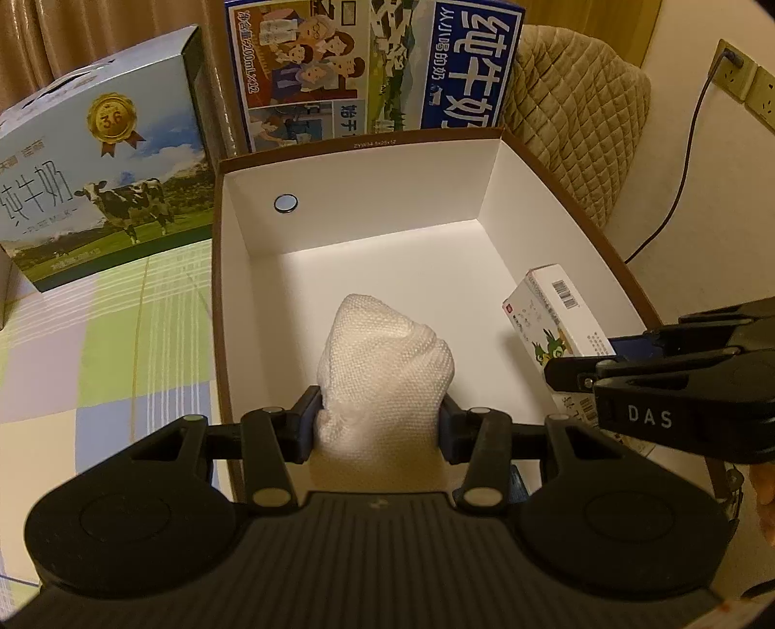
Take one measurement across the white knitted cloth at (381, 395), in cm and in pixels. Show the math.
Actual size: about 4.4 cm
Endpoints: (321, 391), (442, 399)
Apparent size = sqrt((442 - 321)^2 + (399 - 391)^2) = 121 px
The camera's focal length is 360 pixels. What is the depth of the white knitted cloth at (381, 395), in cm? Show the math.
Distance = focal length * actual size / apparent size = 360 * 4.4 / 121 = 13.1 cm
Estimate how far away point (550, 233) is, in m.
0.264
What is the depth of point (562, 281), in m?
0.190
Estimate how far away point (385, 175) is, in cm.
29.2
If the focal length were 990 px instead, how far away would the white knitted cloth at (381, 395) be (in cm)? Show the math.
Distance = focal length * actual size / apparent size = 990 * 4.4 / 121 = 36.0 cm
